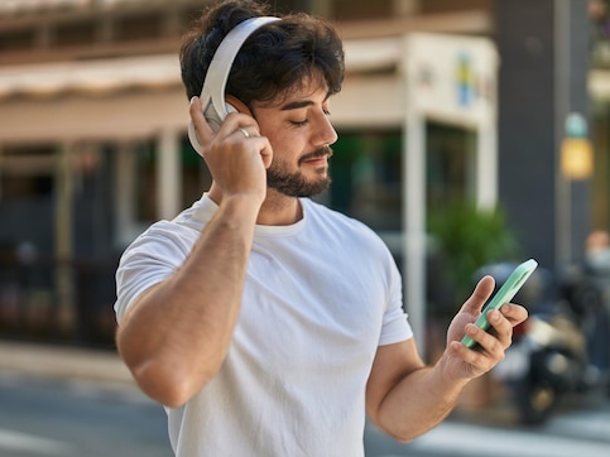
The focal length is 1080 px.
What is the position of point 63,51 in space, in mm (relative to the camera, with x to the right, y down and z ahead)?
(-3070, -2258, 13722)

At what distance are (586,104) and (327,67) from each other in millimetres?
8676

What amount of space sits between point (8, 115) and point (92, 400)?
10.0ft

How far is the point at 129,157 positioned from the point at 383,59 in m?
7.08

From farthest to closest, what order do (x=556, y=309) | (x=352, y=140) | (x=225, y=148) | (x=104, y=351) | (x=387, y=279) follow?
(x=352, y=140) → (x=104, y=351) → (x=556, y=309) → (x=387, y=279) → (x=225, y=148)

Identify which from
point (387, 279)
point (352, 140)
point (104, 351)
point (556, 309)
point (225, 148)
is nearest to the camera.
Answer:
point (225, 148)

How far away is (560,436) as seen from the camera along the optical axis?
24.2 ft

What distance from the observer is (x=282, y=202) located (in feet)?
6.35

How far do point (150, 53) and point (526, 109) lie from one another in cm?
492

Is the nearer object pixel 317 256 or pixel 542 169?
pixel 317 256

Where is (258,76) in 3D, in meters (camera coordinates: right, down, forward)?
(-0.08, -0.26, 1.82)

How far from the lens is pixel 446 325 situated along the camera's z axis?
8.79 meters

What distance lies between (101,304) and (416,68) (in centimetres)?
383

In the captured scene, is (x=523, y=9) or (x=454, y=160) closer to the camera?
(x=523, y=9)

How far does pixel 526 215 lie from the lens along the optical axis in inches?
395

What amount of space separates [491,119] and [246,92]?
29.3 ft

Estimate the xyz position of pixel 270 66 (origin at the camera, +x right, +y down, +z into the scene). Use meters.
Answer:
(-0.06, -0.27, 1.81)

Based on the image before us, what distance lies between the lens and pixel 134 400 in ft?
29.0

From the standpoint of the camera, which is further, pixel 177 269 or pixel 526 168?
pixel 526 168

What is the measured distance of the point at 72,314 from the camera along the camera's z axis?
10201 mm

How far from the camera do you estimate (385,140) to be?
41.9 feet

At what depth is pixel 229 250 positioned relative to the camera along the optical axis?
1.63 m

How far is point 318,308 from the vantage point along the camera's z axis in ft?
6.18
